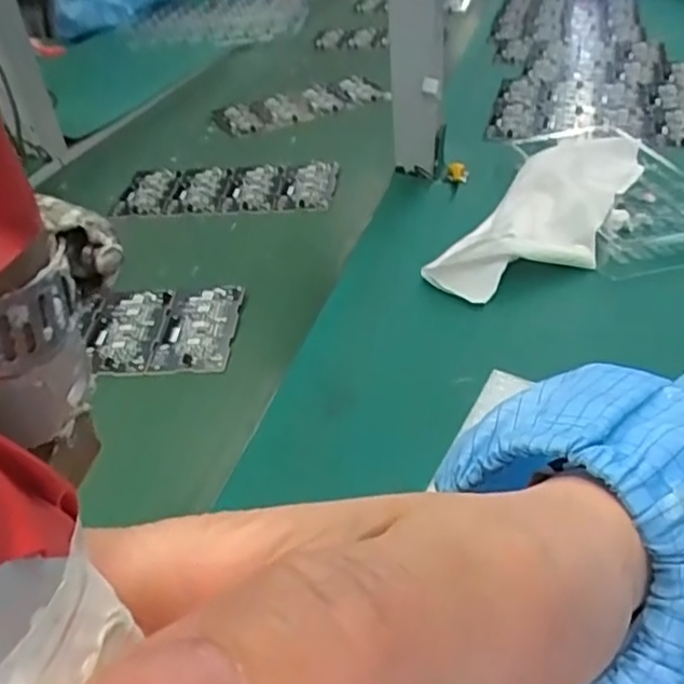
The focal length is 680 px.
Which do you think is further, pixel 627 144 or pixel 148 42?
pixel 148 42

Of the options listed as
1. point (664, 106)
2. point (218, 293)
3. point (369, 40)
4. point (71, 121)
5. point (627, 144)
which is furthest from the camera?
point (71, 121)

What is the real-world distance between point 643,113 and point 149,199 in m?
0.552

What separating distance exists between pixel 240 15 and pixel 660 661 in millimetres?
1301

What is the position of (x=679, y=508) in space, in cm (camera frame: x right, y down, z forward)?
(7.0, 3.5, 14.1)

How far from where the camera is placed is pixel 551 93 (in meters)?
0.826

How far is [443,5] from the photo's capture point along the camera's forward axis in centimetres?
133.3

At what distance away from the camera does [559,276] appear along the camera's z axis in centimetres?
51.1

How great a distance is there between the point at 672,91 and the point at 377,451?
24.77 inches

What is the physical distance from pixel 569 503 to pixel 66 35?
1.638 metres

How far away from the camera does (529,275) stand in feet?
1.666

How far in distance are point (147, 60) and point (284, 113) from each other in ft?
1.724

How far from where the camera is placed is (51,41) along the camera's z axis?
149.1 cm

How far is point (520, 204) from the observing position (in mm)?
549

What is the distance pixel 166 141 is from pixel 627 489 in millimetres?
803

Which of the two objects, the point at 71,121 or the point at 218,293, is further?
the point at 71,121

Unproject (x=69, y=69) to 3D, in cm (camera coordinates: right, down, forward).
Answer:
(-61.4, -61.4, 153.1)

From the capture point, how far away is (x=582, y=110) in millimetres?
783

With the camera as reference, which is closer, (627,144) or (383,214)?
(383,214)

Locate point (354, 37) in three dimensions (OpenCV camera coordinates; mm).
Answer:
(21, -518, 1155)

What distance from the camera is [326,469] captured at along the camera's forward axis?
0.472 metres

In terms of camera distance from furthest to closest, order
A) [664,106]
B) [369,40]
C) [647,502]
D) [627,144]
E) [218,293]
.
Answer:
[369,40], [664,106], [627,144], [218,293], [647,502]

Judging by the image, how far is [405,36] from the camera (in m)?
0.577
